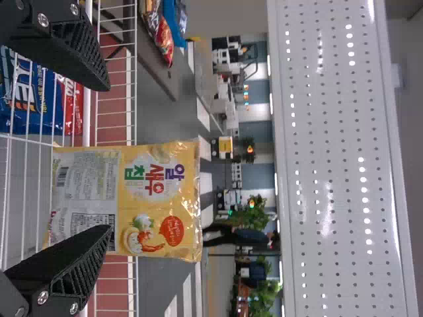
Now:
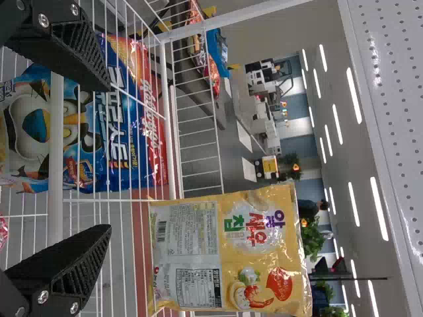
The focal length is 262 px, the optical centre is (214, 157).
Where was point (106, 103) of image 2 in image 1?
hidden
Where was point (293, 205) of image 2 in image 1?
[195, 161]
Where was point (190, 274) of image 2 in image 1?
[86, 218]
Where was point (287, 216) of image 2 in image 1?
[186, 171]
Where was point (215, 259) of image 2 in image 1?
[112, 205]
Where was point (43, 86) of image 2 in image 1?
out of view
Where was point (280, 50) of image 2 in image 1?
[242, 29]
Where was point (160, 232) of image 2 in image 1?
[61, 177]
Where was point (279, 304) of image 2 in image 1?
[169, 249]
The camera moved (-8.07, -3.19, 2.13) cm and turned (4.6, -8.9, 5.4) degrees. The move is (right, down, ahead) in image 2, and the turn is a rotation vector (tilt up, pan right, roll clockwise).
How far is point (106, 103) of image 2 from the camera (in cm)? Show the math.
In image 1: hidden, so can't triangulate
Depth by eye ~ 42.3 cm
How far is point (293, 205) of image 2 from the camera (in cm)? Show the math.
In image 1: (195, 161)
Lens distortion: small
With the camera's turn undone = (195, 161) rotated by (-4.6, 8.9, -5.4) degrees = (237, 182)
Shift in x = 237 - 293 = -56 px
Pixels from centre = 237 - 214 = 23 px
Depth = (focal length * move right - pixels from centre * move ahead) / shift = (262 * (-8.07) - 23 * 2.13) / (-56) = (-2114.34 - 48.99) / (-56) = -2163.33 / (-56) = 38.6 cm
